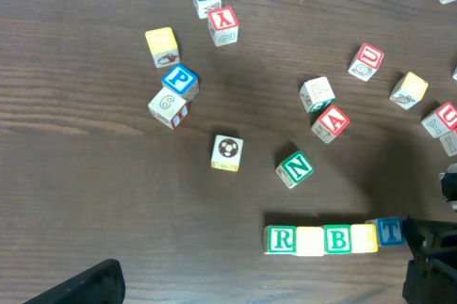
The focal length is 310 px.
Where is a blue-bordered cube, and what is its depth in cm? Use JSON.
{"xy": [179, 80], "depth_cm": 33.9}
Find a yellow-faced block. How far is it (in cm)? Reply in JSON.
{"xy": [309, 234], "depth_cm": 32.2}
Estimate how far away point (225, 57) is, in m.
0.390
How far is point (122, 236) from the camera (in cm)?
32.0
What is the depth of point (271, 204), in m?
0.354
